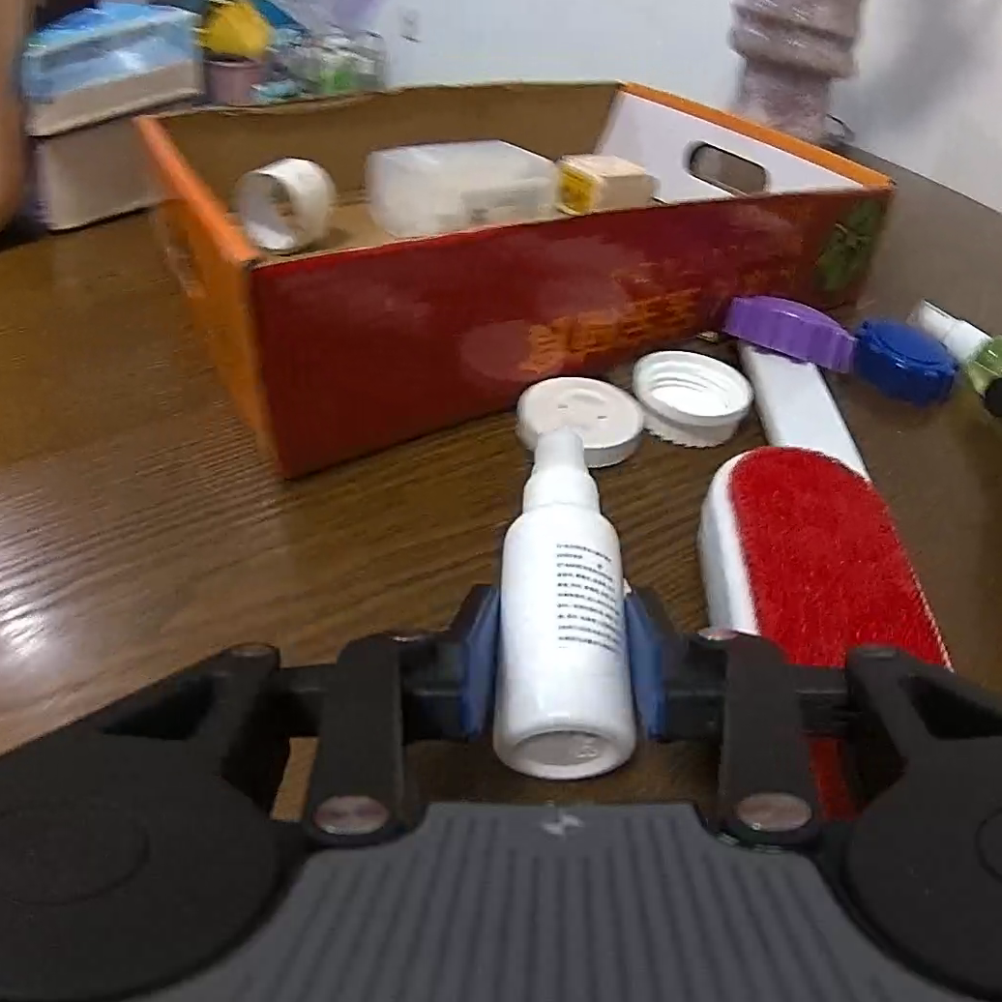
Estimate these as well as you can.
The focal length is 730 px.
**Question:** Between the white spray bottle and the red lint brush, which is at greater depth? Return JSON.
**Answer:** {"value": "red lint brush"}

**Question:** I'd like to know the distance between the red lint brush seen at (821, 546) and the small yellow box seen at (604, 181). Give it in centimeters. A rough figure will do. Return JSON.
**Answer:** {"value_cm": 28}

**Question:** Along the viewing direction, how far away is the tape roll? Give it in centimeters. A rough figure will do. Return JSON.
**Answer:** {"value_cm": 32}

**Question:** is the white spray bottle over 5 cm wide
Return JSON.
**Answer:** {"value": false}

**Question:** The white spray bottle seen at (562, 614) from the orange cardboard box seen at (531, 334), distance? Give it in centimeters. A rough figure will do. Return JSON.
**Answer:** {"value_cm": 12}

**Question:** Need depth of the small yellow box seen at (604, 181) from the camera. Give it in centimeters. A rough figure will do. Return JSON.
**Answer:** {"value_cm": 39}

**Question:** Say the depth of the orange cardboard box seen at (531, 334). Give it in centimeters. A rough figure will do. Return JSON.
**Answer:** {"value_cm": 24}

